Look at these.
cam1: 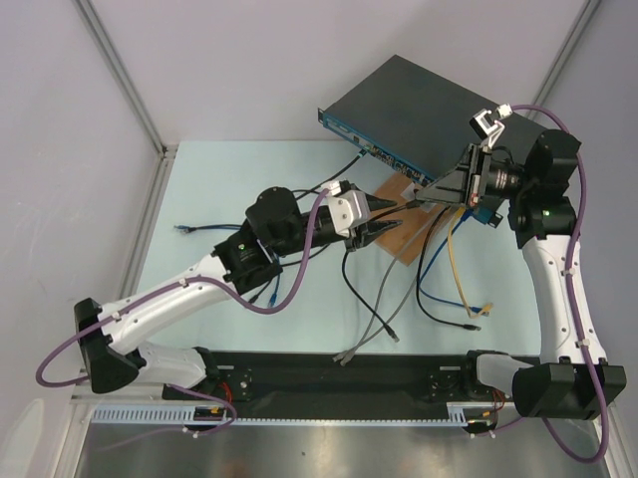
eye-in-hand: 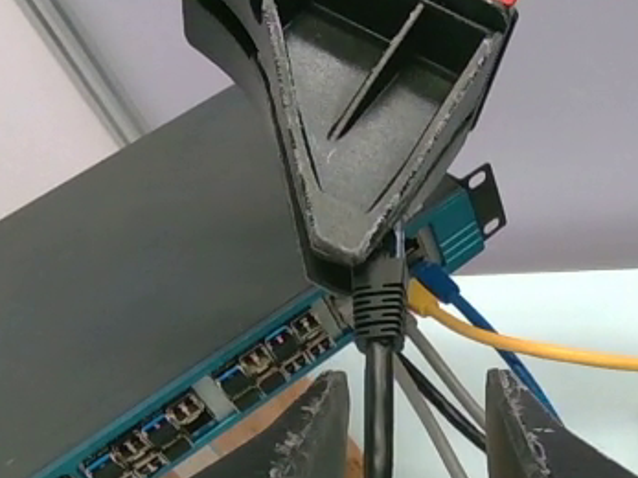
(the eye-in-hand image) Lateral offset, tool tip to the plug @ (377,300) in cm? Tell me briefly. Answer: Something like 0.9 cm to the left.
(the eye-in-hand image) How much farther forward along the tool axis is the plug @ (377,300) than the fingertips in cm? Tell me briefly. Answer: 2.9 cm.
